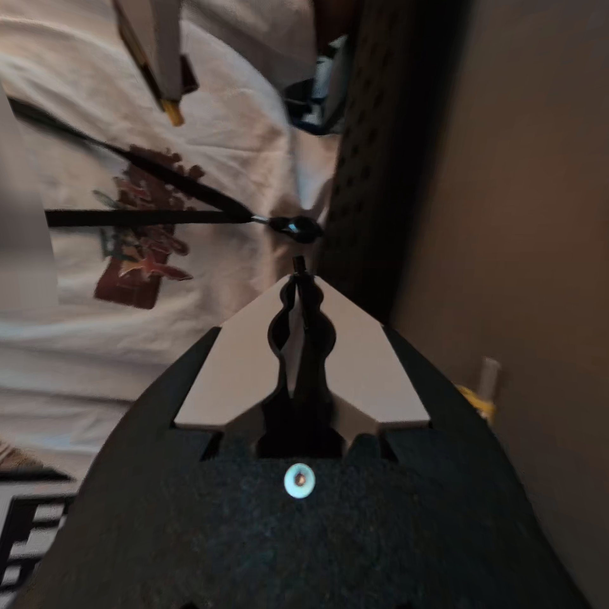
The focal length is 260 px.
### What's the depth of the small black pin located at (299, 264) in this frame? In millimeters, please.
~145 mm

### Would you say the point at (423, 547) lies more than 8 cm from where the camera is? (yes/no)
no

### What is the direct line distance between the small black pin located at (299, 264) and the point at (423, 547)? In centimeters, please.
~12.2 cm

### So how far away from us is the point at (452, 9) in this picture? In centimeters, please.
~12.8 cm

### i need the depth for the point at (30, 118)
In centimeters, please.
~21.8 cm

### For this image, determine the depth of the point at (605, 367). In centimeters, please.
~6.9 cm

